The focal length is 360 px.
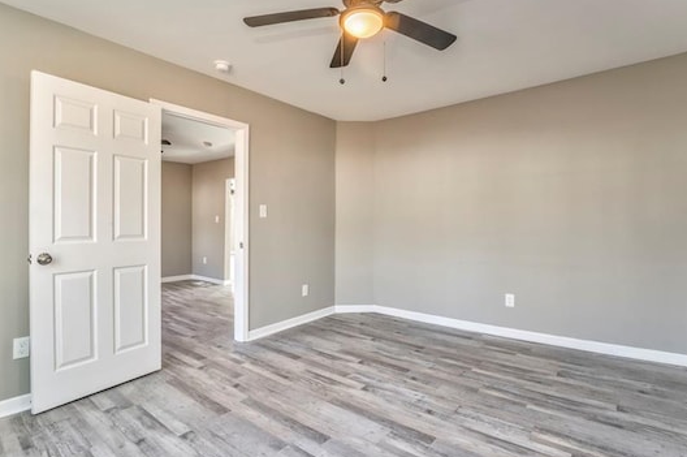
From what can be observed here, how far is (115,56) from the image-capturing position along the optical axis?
2584 mm

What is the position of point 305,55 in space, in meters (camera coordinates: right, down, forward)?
(-0.30, -1.33, 2.79)

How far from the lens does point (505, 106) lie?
3.72 metres

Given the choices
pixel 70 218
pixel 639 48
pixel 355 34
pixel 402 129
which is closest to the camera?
pixel 355 34

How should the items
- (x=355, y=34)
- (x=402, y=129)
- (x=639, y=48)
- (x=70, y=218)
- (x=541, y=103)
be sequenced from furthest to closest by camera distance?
(x=402, y=129) → (x=541, y=103) → (x=639, y=48) → (x=70, y=218) → (x=355, y=34)

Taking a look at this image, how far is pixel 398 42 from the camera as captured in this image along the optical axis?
262 cm

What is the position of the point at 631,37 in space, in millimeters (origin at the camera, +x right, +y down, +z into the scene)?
(2026, -1346, 2633)

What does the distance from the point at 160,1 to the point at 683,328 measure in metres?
4.41

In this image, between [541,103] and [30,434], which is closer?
[30,434]

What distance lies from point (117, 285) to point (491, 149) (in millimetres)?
3589

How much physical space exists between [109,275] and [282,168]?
2003 millimetres

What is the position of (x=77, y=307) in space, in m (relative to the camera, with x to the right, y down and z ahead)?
(-1.72, 0.51, 2.28)

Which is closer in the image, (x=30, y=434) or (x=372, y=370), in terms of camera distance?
(x=30, y=434)

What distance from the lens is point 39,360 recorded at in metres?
2.11

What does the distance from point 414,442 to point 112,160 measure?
8.47 ft

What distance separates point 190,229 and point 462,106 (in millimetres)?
5846

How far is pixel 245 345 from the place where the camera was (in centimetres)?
336

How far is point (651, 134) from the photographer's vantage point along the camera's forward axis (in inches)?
121

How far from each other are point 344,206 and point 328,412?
2.82 m

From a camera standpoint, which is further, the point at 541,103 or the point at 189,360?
the point at 541,103

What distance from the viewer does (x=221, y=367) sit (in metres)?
2.84

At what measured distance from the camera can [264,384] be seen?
2.56m

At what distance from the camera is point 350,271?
464 cm
